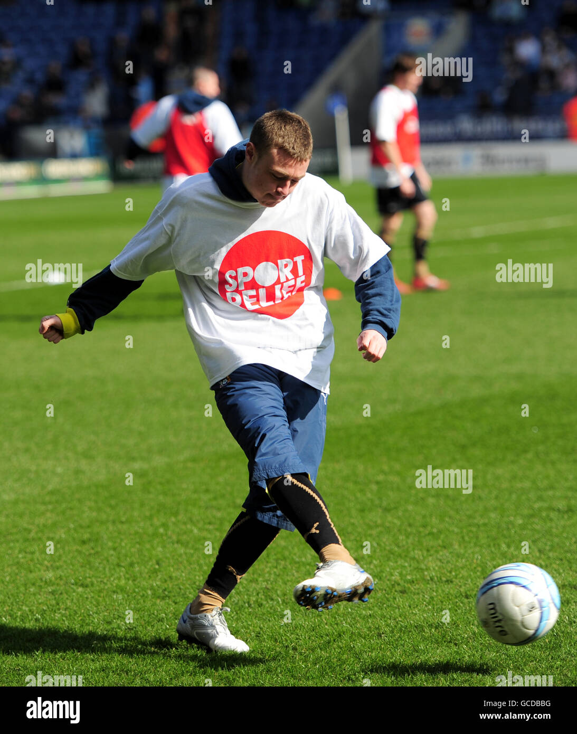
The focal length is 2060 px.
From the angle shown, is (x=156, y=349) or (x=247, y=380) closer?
(x=247, y=380)

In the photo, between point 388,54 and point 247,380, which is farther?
point 388,54

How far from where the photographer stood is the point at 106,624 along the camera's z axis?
729cm

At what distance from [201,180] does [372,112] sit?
49.1 ft

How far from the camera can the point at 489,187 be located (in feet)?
169

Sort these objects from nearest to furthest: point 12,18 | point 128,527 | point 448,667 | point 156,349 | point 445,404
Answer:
1. point 448,667
2. point 128,527
3. point 445,404
4. point 156,349
5. point 12,18

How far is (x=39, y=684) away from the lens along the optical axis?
6.36m

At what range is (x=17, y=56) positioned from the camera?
240 ft

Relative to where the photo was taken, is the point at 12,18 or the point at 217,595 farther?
the point at 12,18

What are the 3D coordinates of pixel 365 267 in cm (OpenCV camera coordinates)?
(25, -33, 680)

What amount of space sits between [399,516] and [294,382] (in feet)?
9.38

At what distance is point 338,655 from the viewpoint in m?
6.68

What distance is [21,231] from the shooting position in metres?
37.1

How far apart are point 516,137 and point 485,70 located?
841 cm

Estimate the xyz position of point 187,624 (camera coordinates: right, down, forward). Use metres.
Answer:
(-0.34, 0.87, 6.94)

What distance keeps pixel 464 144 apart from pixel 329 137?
27.3 ft

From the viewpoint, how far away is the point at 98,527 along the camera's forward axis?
930 cm

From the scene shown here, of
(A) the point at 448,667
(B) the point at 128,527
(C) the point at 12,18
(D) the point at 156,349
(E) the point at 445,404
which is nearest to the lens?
(A) the point at 448,667

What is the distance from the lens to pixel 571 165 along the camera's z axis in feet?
193

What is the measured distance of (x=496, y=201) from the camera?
44000mm

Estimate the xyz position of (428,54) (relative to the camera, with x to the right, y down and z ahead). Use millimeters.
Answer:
(4578, -10197, 67125)

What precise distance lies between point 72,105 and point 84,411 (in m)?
59.0

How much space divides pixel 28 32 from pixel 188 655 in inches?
2780
